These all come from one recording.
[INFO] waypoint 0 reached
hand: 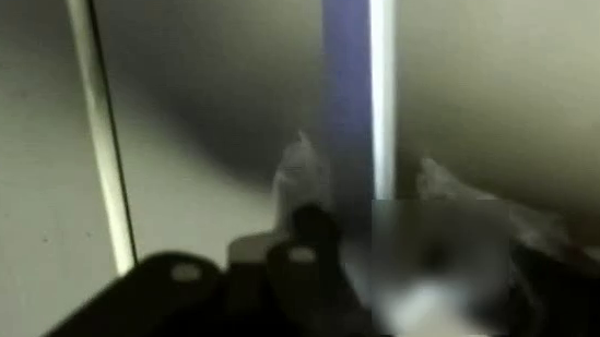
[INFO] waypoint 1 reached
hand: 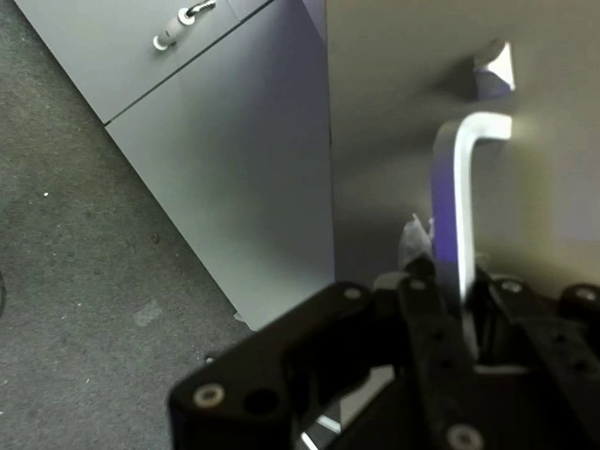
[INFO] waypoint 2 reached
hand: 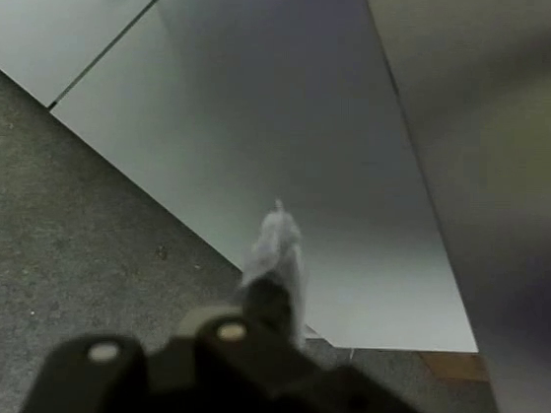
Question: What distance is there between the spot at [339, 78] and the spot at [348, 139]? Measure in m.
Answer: 0.086 metres

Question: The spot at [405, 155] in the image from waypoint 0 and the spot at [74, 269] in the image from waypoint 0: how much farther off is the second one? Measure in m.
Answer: 0.076 metres

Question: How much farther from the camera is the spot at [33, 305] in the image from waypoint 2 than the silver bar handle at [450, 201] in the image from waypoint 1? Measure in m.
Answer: 0.946 metres

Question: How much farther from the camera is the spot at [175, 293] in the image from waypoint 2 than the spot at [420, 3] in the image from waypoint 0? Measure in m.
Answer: 1.021 metres

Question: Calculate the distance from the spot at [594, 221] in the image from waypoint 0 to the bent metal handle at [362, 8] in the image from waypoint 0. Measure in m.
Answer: 0.065 metres

